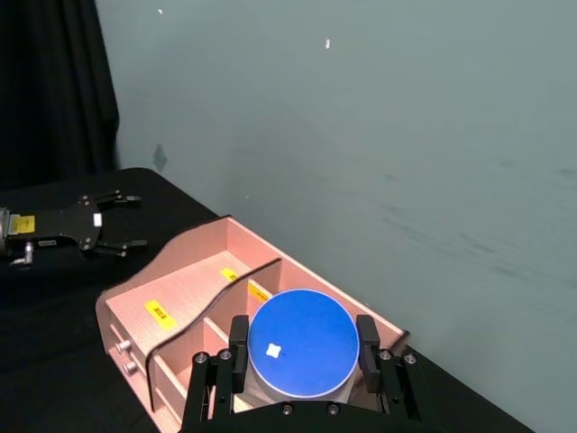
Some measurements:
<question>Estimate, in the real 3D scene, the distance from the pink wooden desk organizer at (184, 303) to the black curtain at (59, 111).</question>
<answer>Looks like 79.3cm.</answer>
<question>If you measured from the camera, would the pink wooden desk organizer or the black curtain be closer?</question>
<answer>the pink wooden desk organizer</answer>
